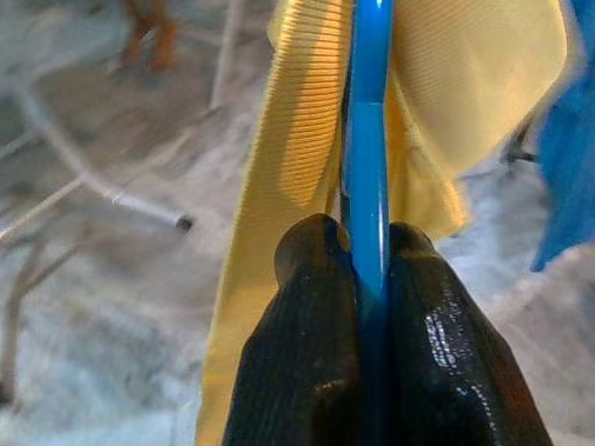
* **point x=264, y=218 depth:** 11 cm
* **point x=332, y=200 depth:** 11 cm
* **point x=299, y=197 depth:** 11 cm
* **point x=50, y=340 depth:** 96 cm
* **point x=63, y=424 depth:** 85 cm
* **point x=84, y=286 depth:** 103 cm
